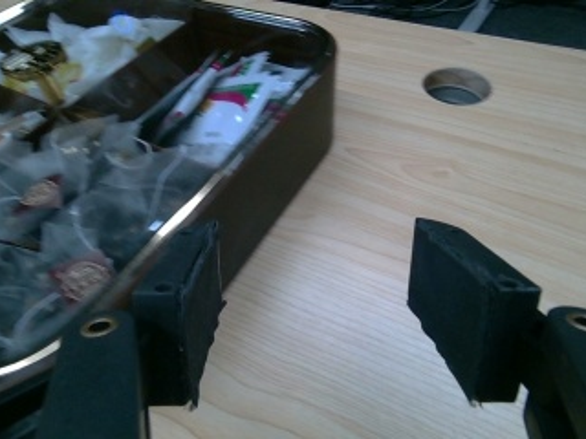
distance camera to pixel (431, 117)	11.1 in
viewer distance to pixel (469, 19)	63.1 in
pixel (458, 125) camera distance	10.8 in
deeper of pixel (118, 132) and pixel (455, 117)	Pixel (455, 117)
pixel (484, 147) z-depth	10.2 in
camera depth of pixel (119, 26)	11.6 in
